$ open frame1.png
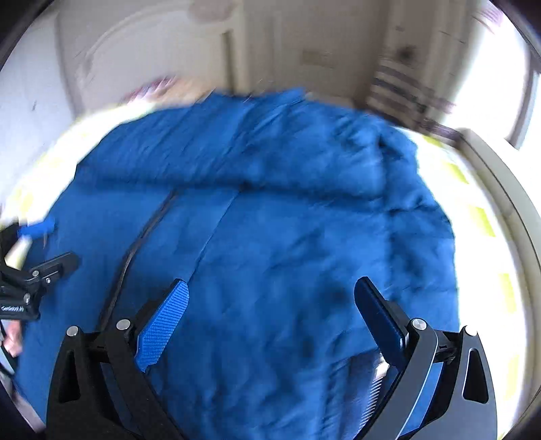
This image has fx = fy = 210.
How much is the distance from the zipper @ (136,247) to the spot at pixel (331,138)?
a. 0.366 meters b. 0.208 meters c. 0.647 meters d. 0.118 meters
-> b. 0.208 meters
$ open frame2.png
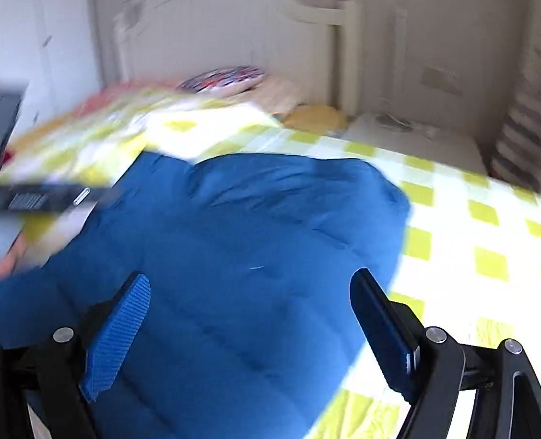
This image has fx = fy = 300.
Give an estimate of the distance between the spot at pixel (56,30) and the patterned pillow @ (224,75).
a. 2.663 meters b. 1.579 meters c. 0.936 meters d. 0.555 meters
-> b. 1.579 meters
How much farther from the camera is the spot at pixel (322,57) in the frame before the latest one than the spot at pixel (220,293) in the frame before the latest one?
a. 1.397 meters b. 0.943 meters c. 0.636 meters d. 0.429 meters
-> c. 0.636 meters
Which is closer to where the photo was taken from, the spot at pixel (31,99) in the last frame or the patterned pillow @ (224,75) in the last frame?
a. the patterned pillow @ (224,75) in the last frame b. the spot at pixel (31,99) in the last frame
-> a. the patterned pillow @ (224,75) in the last frame
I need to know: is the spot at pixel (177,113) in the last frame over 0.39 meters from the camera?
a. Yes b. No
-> a. Yes
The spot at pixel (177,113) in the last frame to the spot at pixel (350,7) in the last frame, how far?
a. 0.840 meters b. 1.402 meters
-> a. 0.840 meters
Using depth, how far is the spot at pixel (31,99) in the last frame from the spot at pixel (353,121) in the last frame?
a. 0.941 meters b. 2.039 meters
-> b. 2.039 meters
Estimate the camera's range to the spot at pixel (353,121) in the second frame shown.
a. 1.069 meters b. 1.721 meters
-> a. 1.069 meters
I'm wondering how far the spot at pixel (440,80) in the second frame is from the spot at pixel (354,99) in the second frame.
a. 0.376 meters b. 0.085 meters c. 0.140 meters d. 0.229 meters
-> a. 0.376 meters
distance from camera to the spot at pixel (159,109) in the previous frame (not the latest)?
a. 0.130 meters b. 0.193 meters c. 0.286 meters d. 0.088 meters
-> c. 0.286 meters
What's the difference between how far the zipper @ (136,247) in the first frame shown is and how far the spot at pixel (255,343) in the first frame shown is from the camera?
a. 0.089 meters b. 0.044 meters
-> b. 0.044 meters
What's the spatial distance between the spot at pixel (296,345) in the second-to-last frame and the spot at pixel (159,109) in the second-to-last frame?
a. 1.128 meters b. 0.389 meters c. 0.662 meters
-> b. 0.389 meters
